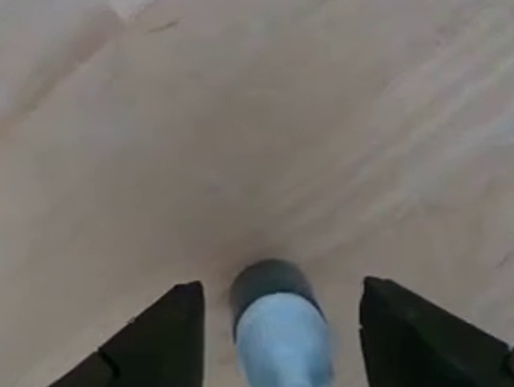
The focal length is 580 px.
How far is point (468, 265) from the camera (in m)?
0.139
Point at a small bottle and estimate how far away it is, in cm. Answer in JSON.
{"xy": [280, 322], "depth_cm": 10.9}
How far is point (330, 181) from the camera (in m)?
0.136
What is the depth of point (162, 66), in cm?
13.2
